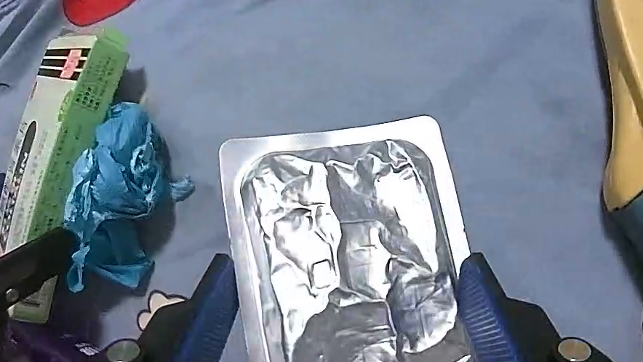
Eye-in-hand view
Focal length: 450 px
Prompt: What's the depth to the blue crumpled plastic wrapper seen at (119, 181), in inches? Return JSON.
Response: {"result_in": 5.7}

